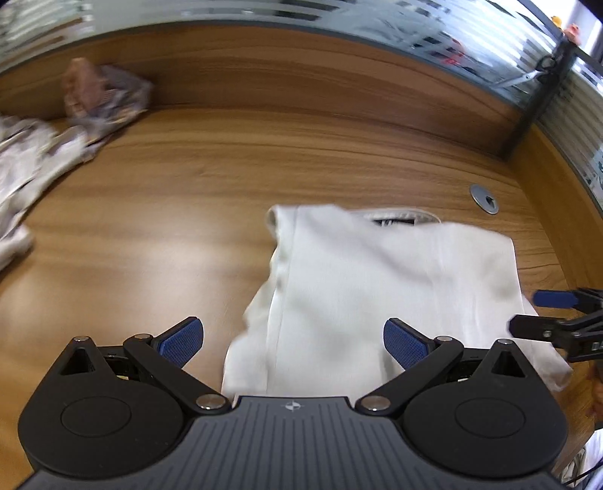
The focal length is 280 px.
Query: Depth reading at pixel (389, 190)?
Options: 6.7 inches | 13.3 inches
Result: 13.3 inches
Query: Tell me the distance between the camera and pixel (510, 181).
Options: 9.3 inches | 61.7 inches | 17.5 inches | 32.9 inches
Result: 17.5 inches
Query: how much further is pixel (184, 272) than pixel (281, 393) from the cam
Options: 11.3 inches | 23.0 inches | 2.7 inches | 5.5 inches
Result: 2.7 inches
Query: What's the z-distance of pixel (109, 297) from the camera?
Options: 2.7 inches | 8.0 inches | 4.7 inches
Result: 8.0 inches
Query: Pixel (395, 128) or pixel (494, 363), which one's closer?
Options: pixel (395, 128) | pixel (494, 363)
Result: pixel (494, 363)
